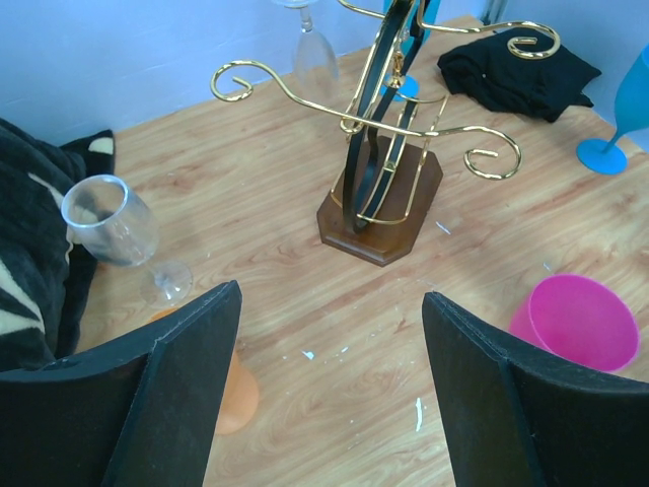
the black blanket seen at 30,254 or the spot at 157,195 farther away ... the spot at 157,195
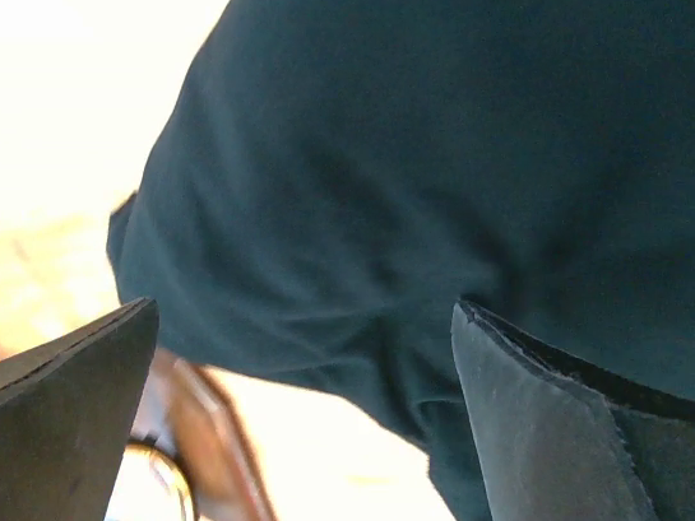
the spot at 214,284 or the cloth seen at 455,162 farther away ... the spot at 214,284
